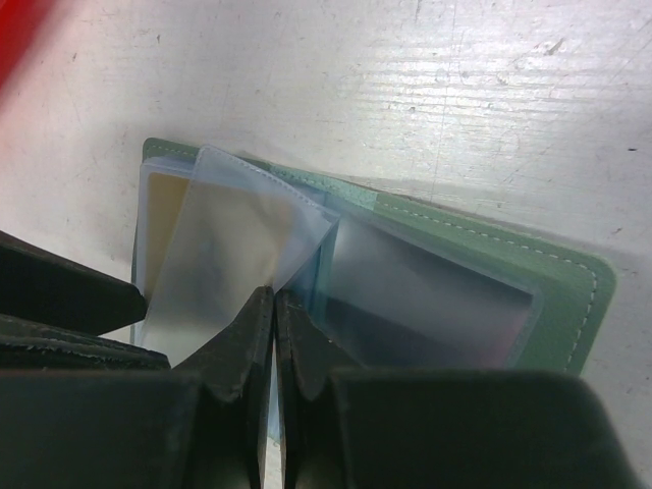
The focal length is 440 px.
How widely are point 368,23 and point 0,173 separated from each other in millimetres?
228

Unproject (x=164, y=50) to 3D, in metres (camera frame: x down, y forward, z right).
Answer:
(-0.074, 0.163, -0.062)

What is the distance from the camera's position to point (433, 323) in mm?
131

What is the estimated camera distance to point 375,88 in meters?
0.13

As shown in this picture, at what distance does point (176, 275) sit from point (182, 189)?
0.03 m

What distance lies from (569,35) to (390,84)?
4.3cm

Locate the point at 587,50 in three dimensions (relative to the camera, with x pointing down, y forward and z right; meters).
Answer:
(-0.044, 0.106, 0.059)

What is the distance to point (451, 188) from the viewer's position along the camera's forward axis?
0.411 ft

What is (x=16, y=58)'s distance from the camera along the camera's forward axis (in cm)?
20.8

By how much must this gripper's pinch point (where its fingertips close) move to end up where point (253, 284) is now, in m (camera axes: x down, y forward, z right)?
(-0.004, 0.002, -0.007)

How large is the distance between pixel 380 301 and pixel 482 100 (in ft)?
0.20

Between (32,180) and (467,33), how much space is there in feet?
0.72

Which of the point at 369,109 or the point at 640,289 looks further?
the point at 369,109

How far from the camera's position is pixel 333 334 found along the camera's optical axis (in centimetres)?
14.6

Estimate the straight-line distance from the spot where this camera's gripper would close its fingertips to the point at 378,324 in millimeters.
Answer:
36

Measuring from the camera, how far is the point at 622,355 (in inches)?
4.49

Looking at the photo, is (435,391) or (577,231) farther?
(577,231)

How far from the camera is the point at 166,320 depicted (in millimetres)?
177

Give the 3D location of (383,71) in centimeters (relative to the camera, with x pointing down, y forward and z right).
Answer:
(-4.9, 12.7, 1.6)

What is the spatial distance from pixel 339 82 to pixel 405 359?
0.281ft

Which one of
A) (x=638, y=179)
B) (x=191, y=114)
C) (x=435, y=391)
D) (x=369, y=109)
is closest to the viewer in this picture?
(x=435, y=391)

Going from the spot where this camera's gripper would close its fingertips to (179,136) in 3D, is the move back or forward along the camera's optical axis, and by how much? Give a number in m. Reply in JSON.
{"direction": "forward", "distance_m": 0.019}

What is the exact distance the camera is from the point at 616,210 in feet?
0.36

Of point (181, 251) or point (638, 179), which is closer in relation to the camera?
point (638, 179)

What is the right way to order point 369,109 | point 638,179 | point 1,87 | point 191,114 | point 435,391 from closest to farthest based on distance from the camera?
1. point 435,391
2. point 638,179
3. point 369,109
4. point 191,114
5. point 1,87

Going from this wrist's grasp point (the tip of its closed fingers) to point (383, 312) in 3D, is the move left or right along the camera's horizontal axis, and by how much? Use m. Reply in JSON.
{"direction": "right", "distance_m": 0.035}

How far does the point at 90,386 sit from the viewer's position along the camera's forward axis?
1.21 inches
